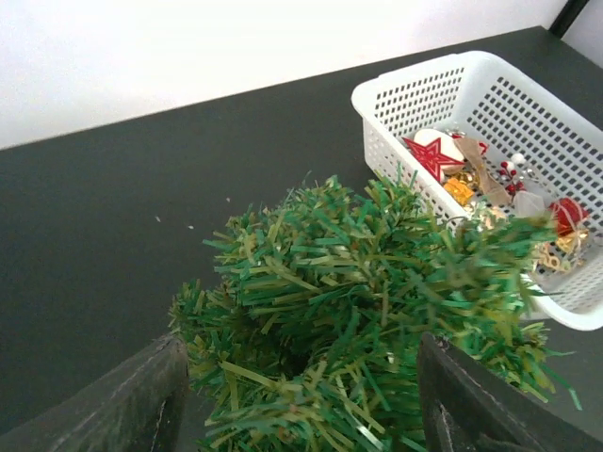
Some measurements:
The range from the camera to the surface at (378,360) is 113 millimeters.
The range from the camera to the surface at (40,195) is 433 millimeters.
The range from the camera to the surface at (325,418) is 95 millimeters.
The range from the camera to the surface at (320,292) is 137 millimeters.
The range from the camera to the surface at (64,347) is 347 millimeters.
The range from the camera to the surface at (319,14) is 530 millimeters.
